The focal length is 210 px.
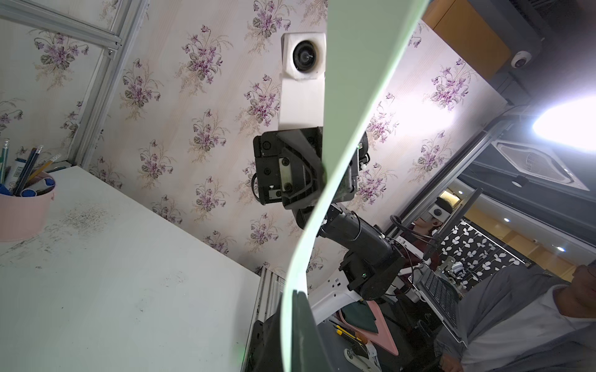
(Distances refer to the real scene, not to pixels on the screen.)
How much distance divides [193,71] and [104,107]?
0.310 m

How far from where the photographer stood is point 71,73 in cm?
55.0

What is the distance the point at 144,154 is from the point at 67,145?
0.213 meters

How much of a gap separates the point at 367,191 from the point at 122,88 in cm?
86.1

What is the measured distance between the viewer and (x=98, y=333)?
16.06 inches

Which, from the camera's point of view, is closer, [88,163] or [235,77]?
[235,77]

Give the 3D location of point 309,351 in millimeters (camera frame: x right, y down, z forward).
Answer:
(4, 46, 61)

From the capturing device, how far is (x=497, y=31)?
168.5 cm

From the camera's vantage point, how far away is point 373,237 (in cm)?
39.6

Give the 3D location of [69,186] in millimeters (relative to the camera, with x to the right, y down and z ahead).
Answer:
(-649, 8, 599)

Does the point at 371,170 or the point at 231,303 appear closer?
the point at 231,303

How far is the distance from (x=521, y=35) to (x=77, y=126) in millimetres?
2810

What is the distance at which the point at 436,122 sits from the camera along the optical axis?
66.7 centimetres

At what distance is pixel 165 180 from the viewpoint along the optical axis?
2.456ft

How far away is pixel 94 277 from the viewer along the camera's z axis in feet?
1.551

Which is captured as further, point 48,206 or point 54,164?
point 54,164

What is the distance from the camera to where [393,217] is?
2.045ft

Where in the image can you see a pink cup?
(22,211)
